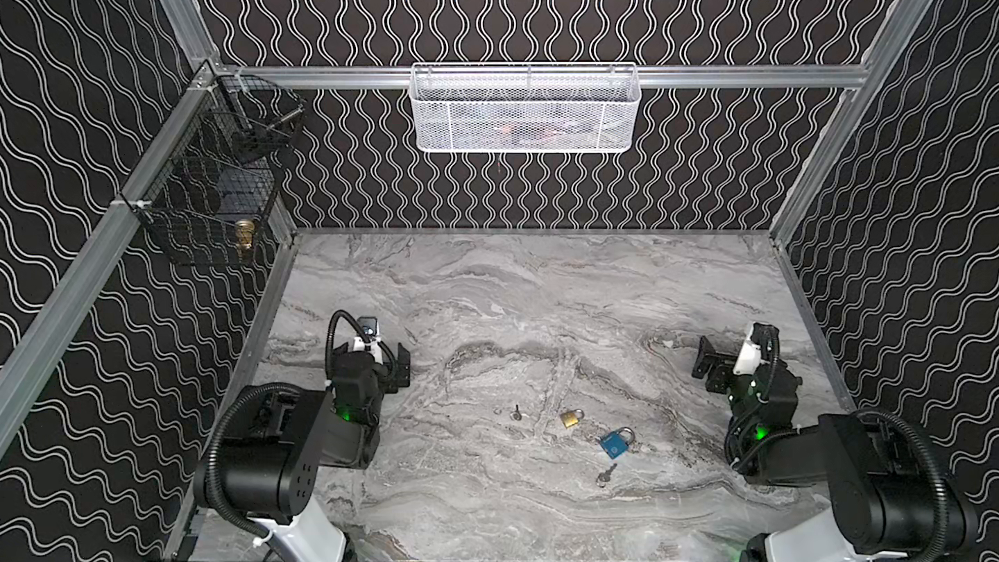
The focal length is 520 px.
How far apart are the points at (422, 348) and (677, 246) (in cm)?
62.6
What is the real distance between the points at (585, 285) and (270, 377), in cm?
66.4
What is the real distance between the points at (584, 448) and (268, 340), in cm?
65.3
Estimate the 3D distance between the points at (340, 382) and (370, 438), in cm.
9.1
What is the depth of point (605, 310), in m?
1.087
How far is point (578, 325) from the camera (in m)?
1.061
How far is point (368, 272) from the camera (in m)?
1.149
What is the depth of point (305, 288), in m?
1.119
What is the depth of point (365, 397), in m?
0.764
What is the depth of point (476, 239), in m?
1.219
